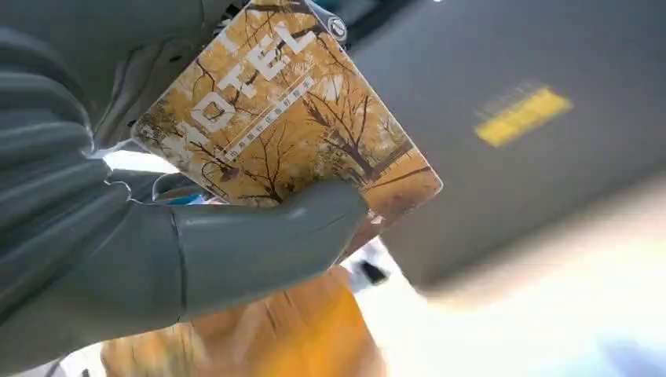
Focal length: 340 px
* **depth of the spot at pixel (301, 336):** 20.4 cm
* **range the spot at pixel (466, 239) to the spot at pixel (311, 326):** 19.0 cm
* **direct distance the spot at pixel (375, 80)–the spot at pixel (301, 336):** 23.7 cm
* **the spot at pixel (500, 129) camera distance:** 31.0 cm
* **measured distance the spot at pixel (513, 123) to the spot at pixel (501, 139):** 1.7 cm
